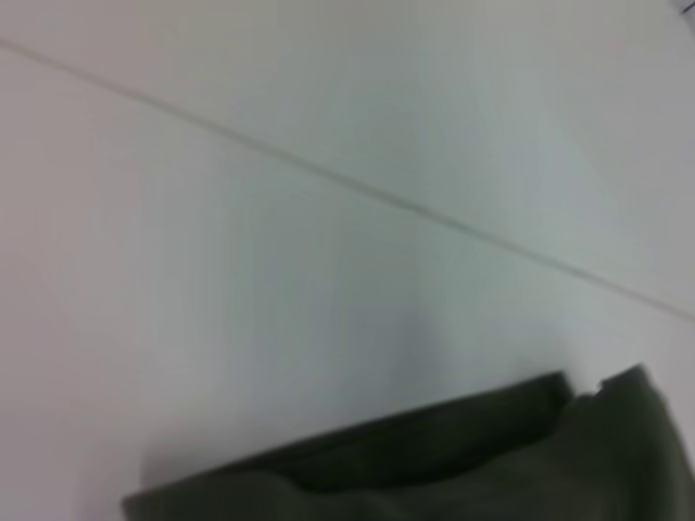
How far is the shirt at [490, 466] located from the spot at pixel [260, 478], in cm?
About 10.8 cm.
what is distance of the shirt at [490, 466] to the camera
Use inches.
The shirt at [490, 466] sits about 10.8 in away.
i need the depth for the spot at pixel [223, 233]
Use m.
Looks like 0.257 m.
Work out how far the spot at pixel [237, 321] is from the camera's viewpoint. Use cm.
It's 24.2 cm away.
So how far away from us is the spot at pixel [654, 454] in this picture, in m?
Around 0.283 m.
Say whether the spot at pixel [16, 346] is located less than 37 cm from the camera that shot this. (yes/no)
Yes
